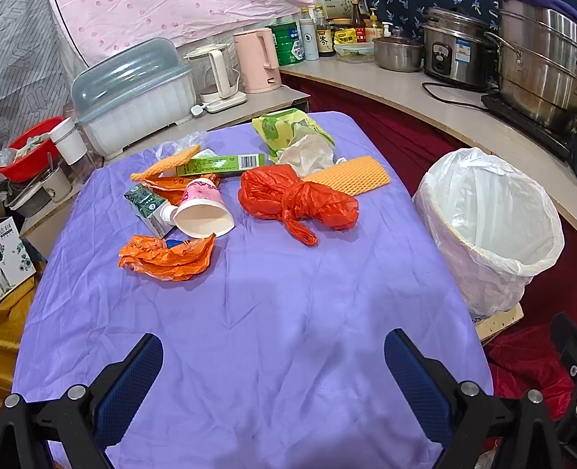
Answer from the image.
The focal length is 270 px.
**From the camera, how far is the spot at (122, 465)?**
Depth: 0.164 m.

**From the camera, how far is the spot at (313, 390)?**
Depth: 0.223 m.

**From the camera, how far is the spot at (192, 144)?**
Depth: 0.483 m.

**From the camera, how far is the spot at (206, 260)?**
Depth: 0.316 m.

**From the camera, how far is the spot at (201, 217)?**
Depth: 0.350 m.

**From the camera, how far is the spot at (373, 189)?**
Depth: 0.408 m.

